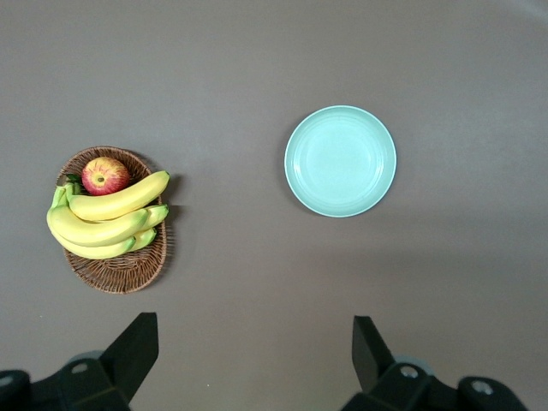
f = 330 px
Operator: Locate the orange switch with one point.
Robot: I don't see the orange switch anywhere in the frame.
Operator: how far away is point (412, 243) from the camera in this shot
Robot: The camera is 630 mm from point (412, 243).
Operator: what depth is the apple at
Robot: Close to 570 mm.
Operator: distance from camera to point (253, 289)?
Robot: Somewhere near 655 mm.
